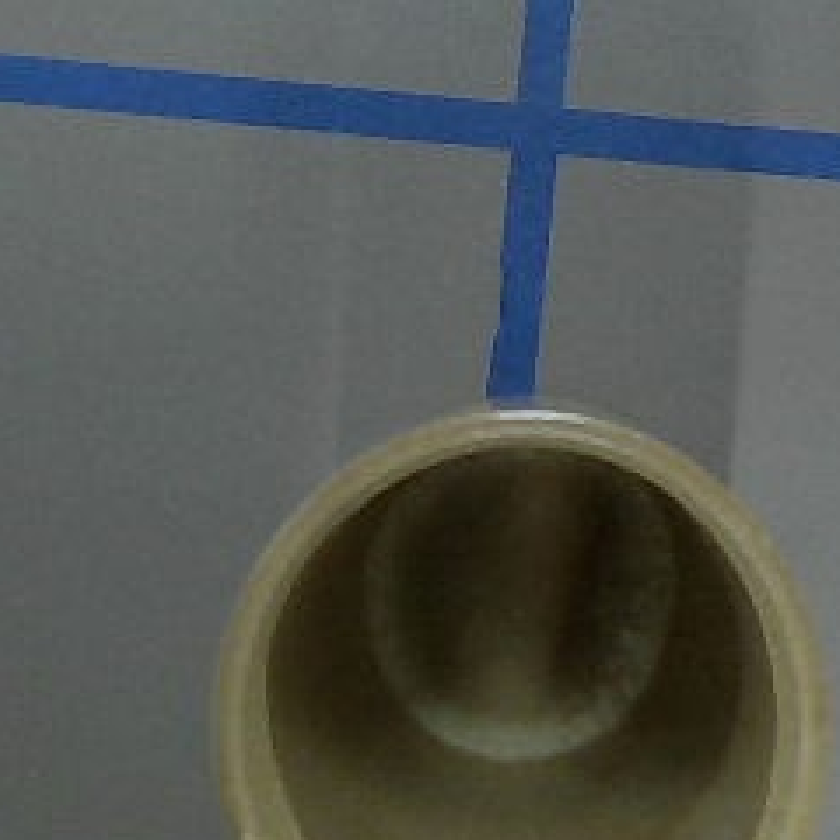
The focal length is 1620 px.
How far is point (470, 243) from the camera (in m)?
0.345
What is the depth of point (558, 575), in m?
0.332
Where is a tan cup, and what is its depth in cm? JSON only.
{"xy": [523, 726], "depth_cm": 33.0}
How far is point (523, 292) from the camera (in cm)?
34.4
